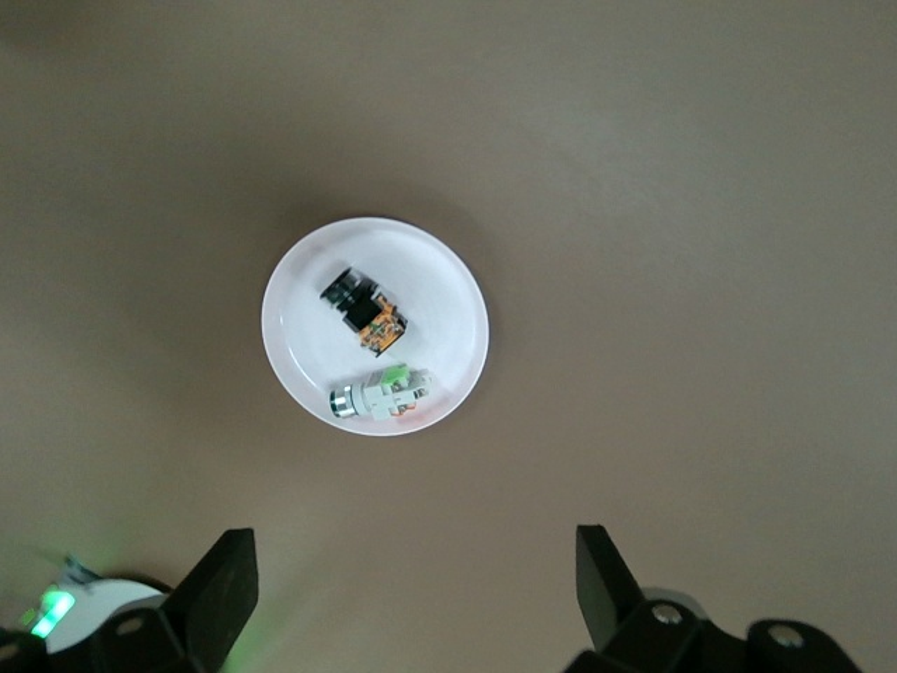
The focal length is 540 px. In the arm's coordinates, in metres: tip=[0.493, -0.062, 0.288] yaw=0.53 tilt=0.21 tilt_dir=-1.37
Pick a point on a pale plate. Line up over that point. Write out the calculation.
Pale plate: pixel (316, 356)
Where the gripper would land: (458, 303)
Error right in the picture ≈ -0.120 m
Error up in the picture ≈ -0.047 m
Picture right, in the arm's axes = (cos(yaw), sin(yaw)) = (cos(0.53), sin(0.53)) = (0.863, 0.506)
Picture up, in the arm's axes = (-sin(yaw), cos(yaw)) = (-0.506, 0.863)
Move = error right × picture right + error up × picture up = -0.120 × (0.863, 0.506) + (-0.047) × (-0.506, 0.863) = (-0.080, -0.101) m
Target = tip + move = (0.493, -0.062) + (-0.080, -0.101) = (0.413, -0.163) m
Length of the move = √((-0.080)² + (-0.101)²) = 0.129 m
Lined up before the move (within 0.02 m)? 0.129 ≥ 0.02, so no
